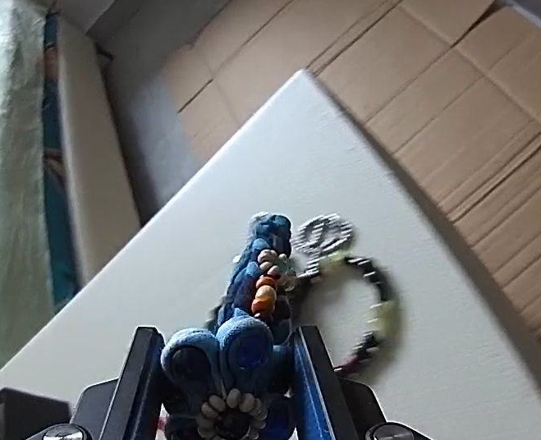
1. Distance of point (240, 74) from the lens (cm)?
113.7 cm
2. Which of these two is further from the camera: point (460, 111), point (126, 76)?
Point (126, 76)
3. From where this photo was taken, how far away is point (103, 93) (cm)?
129.8 cm
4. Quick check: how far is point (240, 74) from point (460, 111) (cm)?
56.4 cm
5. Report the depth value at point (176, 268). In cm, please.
33.7 cm
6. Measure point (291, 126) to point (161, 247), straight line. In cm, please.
12.7 cm
